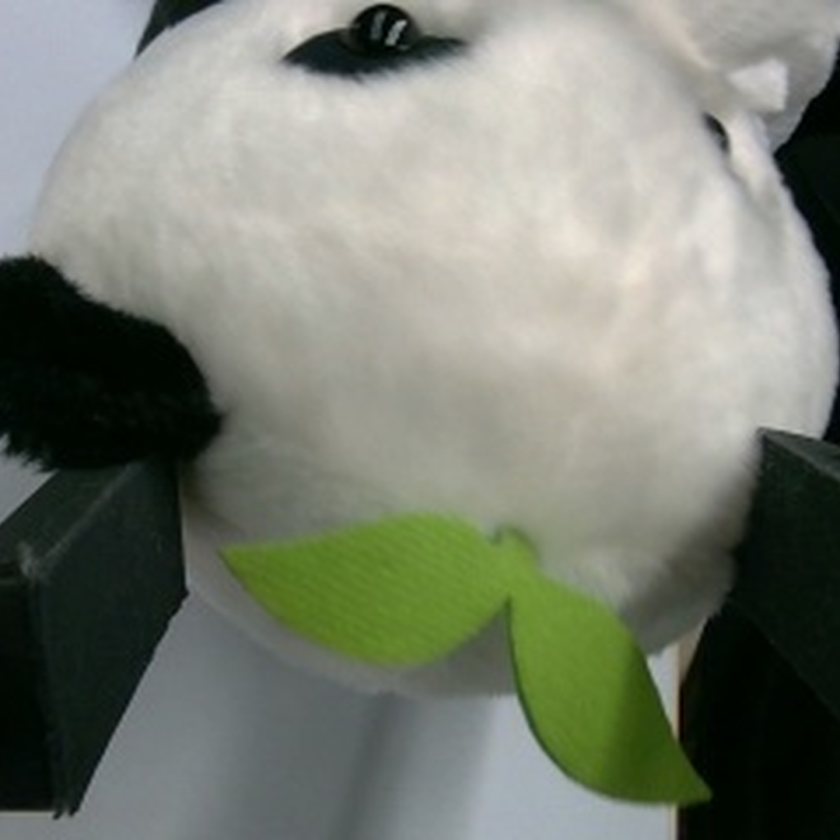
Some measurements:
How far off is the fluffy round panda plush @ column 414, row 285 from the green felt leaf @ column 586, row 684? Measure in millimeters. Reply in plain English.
Straight-line distance, the green felt leaf @ column 586, row 684 to the fluffy round panda plush @ column 414, row 285: 52 mm.
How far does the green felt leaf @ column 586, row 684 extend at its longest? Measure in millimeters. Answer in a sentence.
The object referred to as the green felt leaf @ column 586, row 684 is roughly 26 mm long.
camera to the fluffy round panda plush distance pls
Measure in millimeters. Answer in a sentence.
The photo places the fluffy round panda plush at a depth of 98 mm.
